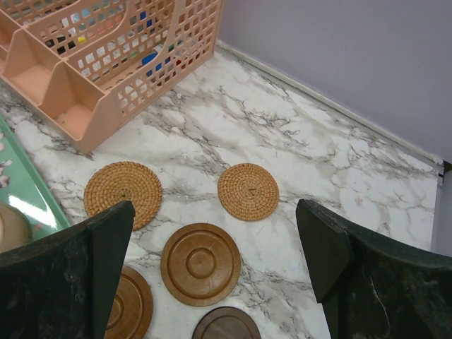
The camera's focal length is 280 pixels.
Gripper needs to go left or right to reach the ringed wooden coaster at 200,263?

left

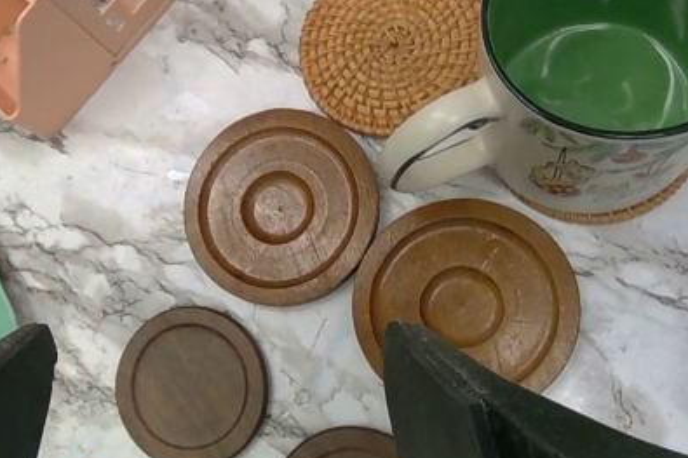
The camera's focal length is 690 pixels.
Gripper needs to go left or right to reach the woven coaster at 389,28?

right

